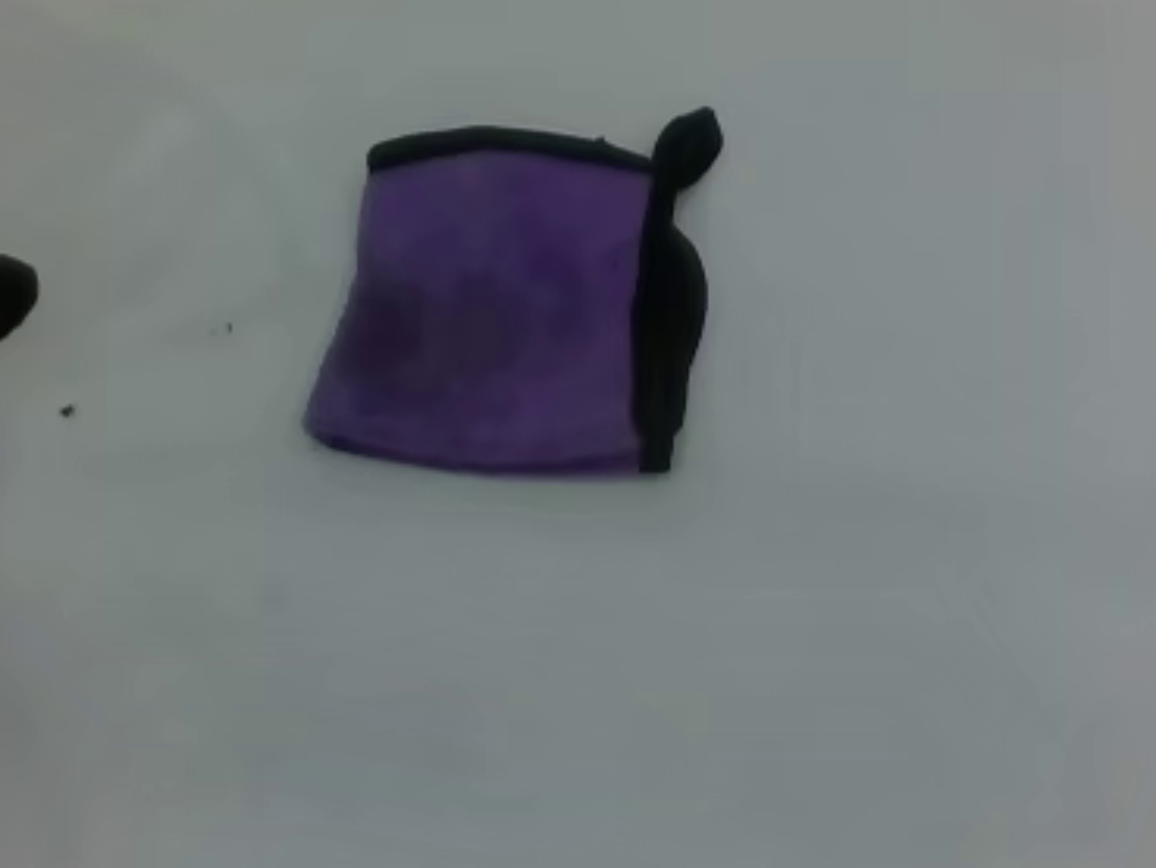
Tell me the width of the rag in the real world.
a: 16.5 centimeters
b: 11.0 centimeters
c: 7.3 centimeters
b

